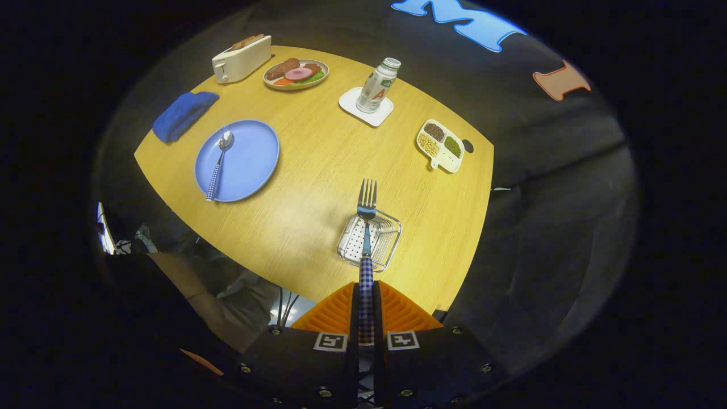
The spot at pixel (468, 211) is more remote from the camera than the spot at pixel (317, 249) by 12.9 centimetres.
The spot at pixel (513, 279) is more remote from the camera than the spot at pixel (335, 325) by 29.2 centimetres.
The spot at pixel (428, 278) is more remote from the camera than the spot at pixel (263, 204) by 7.9 centimetres.
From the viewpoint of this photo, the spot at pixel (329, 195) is 36.7 centimetres away.
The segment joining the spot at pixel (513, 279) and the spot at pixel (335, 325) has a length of 54.1 centimetres.
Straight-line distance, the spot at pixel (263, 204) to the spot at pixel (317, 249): 14.8 centimetres.
